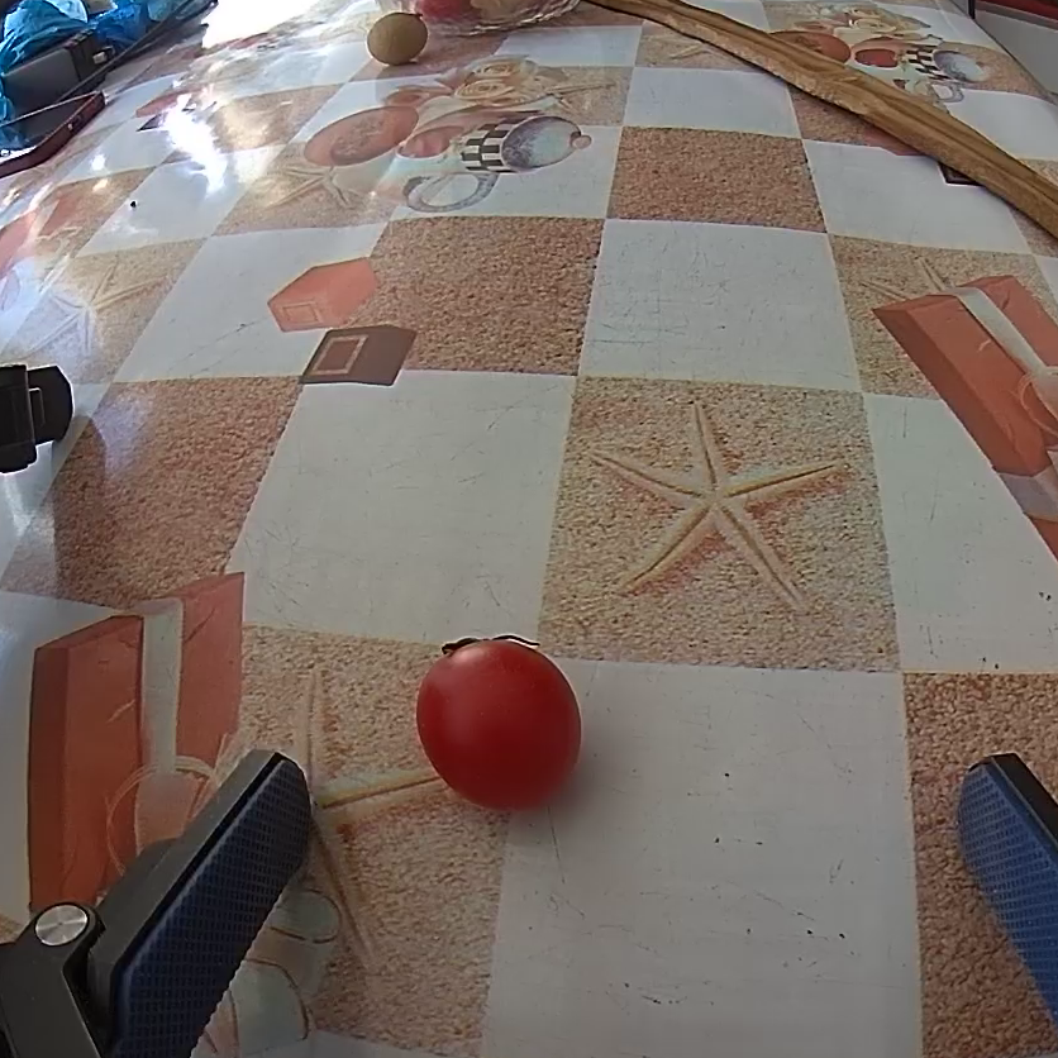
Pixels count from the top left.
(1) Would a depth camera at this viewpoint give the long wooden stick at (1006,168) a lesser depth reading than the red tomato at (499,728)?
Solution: no
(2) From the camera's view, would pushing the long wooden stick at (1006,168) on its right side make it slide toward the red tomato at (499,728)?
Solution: yes
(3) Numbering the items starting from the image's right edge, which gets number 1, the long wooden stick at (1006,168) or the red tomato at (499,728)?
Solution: the long wooden stick
